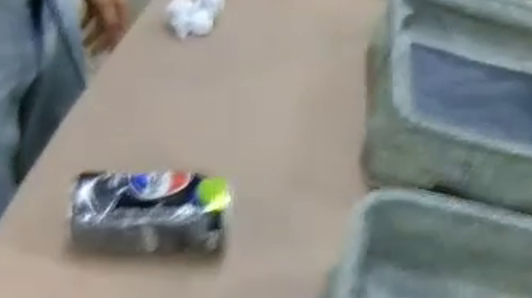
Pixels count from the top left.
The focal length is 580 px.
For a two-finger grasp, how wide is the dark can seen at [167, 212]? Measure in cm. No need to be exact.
6 cm or so.
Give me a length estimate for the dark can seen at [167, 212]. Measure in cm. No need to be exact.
About 11 cm.
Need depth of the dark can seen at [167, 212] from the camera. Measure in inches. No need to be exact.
Looks like 15 in.
